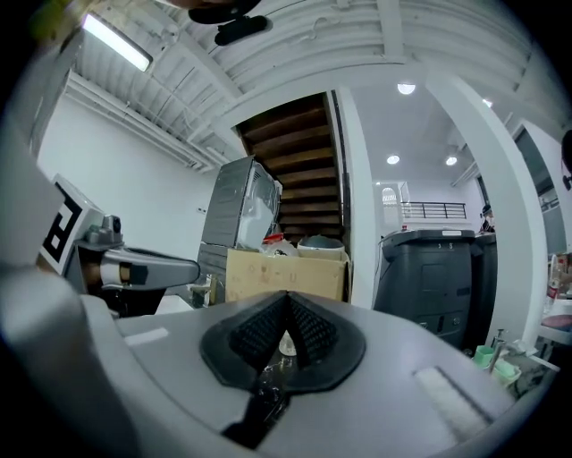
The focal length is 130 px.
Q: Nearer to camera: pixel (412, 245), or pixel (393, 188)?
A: Pixel (412, 245) is nearer the lens.
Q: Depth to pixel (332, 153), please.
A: Roughly 1.53 metres.
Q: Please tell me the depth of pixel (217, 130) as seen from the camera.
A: Roughly 1.50 metres.
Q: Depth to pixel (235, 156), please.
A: Close to 2.25 metres.
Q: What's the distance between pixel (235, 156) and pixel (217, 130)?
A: Approximately 0.75 metres.
